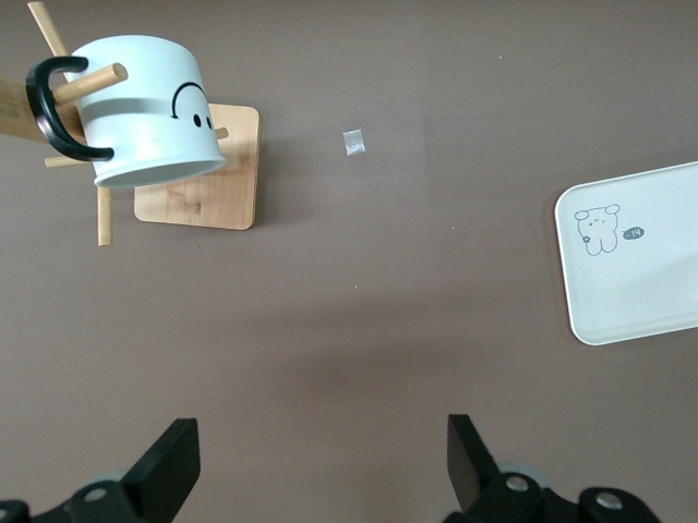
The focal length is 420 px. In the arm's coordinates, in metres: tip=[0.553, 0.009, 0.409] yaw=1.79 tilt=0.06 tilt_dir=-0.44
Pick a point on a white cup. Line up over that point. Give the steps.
White cup: at (146, 124)
Going straight down, the gripper lands at: (356, 270)
Gap right in the picture ≈ -0.128 m
Gap up in the picture ≈ 0.141 m
Picture right, in the arm's axes = (cos(yaw), sin(yaw)) = (cos(1.79), sin(1.79)) = (-0.217, 0.976)
Picture up, in the arm's axes = (-sin(yaw), cos(yaw)) = (-0.976, -0.217)
Move = gap right * picture right + gap up * picture up = -0.128 * (-0.217, 0.976) + 0.141 * (-0.976, -0.217) = (-0.110, -0.156) m
Goal = tip + move = (0.553, 0.009) + (-0.110, -0.156) = (0.443, -0.147) m
Distance to move = sqrt((-0.110)^2 + (-0.156)^2) = 0.191 m
Lined up already (within 0.02 m)? 0.191 >= 0.02, so no
